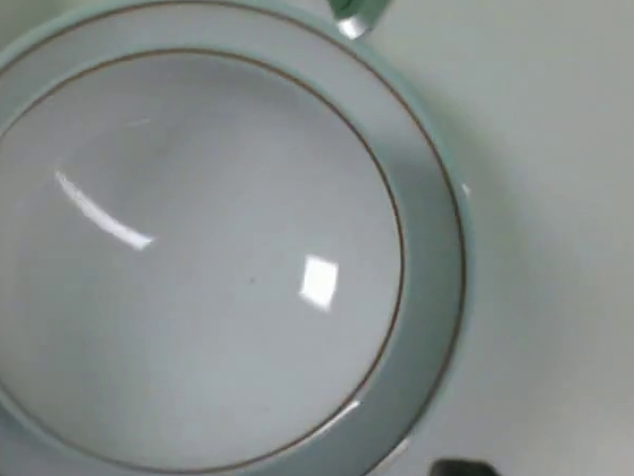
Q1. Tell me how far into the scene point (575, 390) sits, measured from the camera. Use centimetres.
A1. 32.2 centimetres

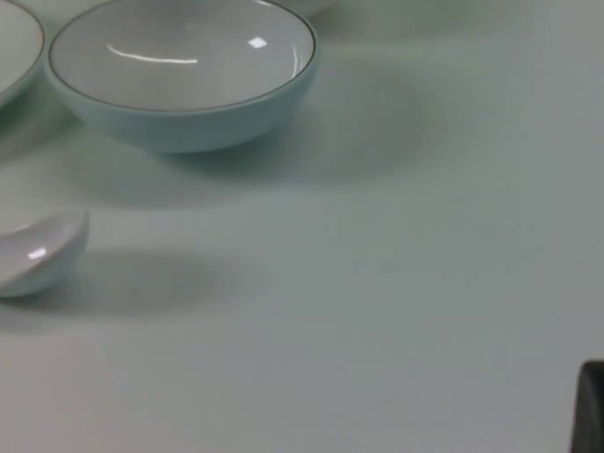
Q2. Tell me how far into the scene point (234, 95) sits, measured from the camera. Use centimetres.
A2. 44.0 centimetres

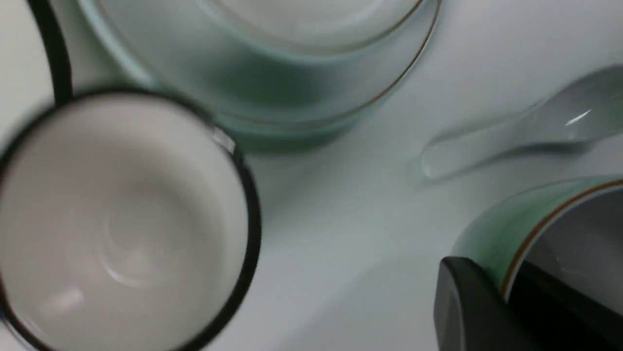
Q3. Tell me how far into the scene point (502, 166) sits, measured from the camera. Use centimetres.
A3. 27.1 centimetres

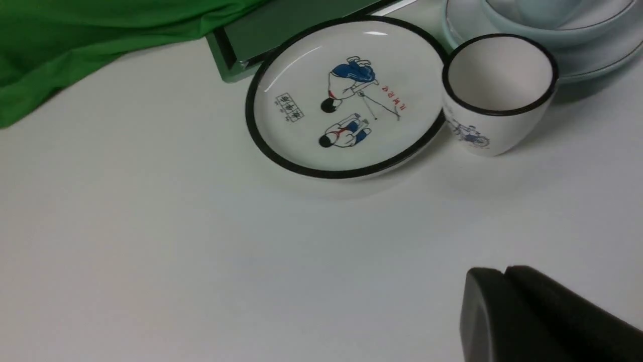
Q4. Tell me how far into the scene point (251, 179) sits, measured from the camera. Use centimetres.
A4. 40.5 centimetres

